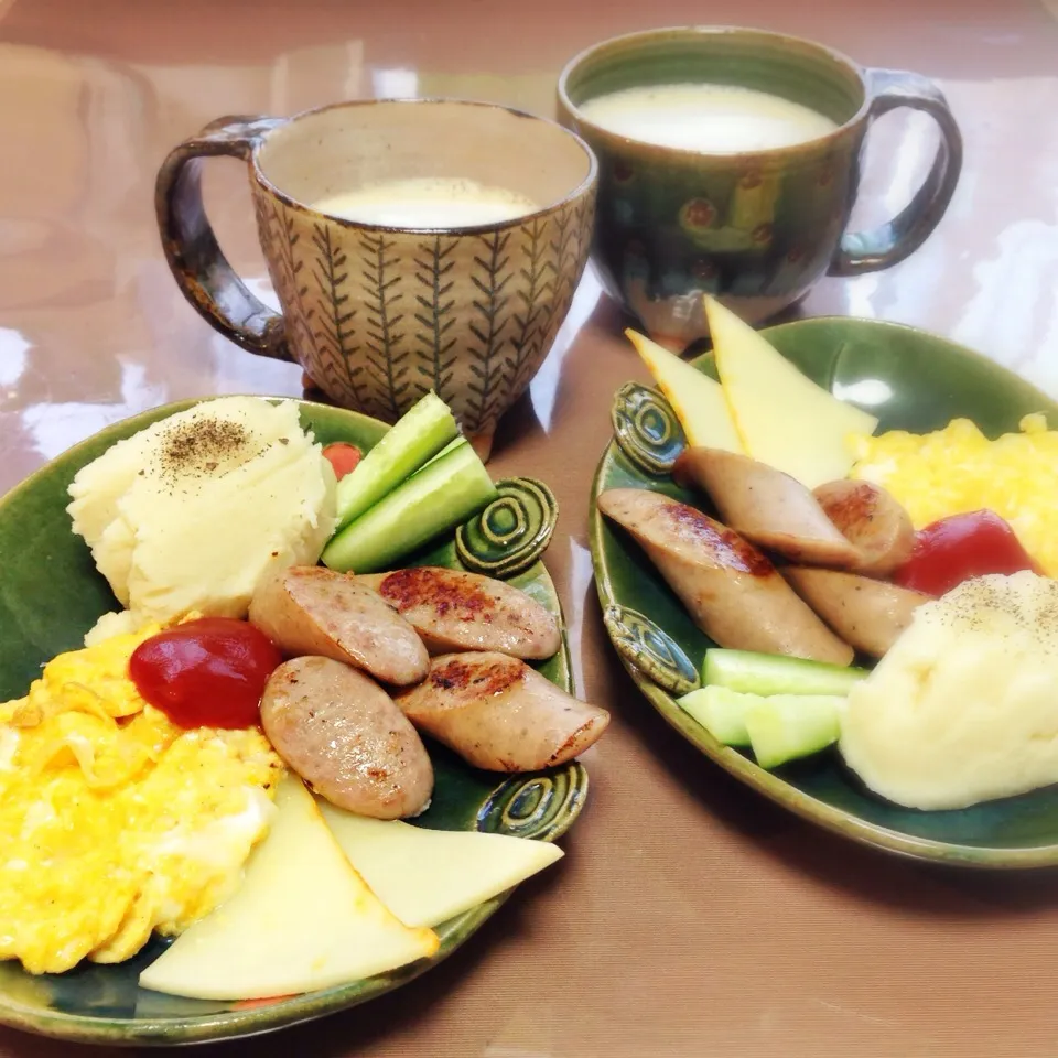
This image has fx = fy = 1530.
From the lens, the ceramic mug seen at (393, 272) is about 400 millimeters away.
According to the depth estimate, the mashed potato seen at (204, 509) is 375 millimeters from the camera.
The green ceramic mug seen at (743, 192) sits 451 millimeters from the camera.
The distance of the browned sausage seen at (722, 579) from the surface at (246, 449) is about 124 millimeters.
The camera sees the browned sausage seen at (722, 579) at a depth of 375 millimeters.
